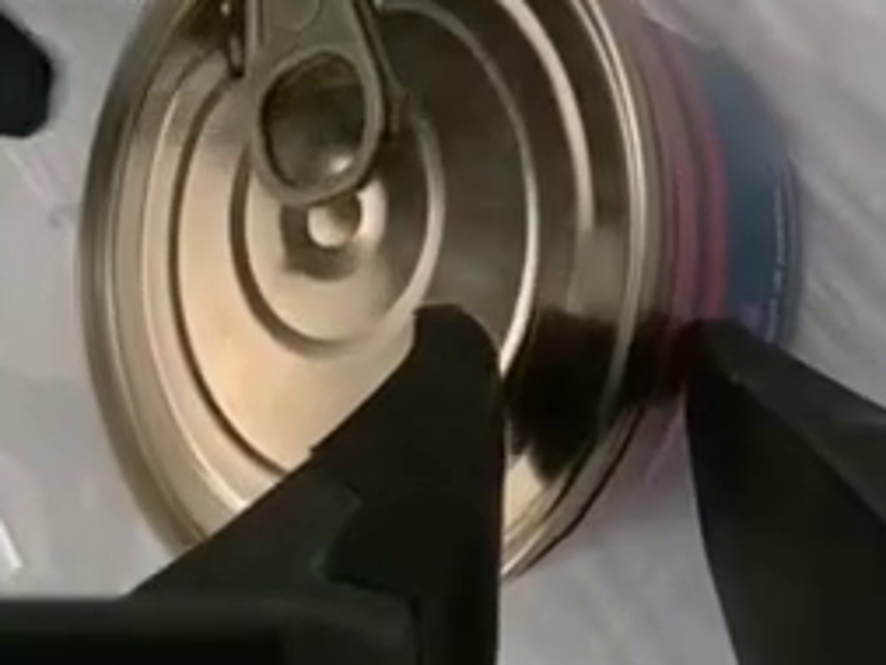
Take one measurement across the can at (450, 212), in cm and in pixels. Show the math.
Real size ≈ 9.1 cm
Edges: (89, 182), (794, 241)
Apparent size = sqrt((794 - 89)^2 + (241 - 182)^2) = 707 px
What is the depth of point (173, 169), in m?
0.144
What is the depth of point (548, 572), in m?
0.153
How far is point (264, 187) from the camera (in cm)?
13.3
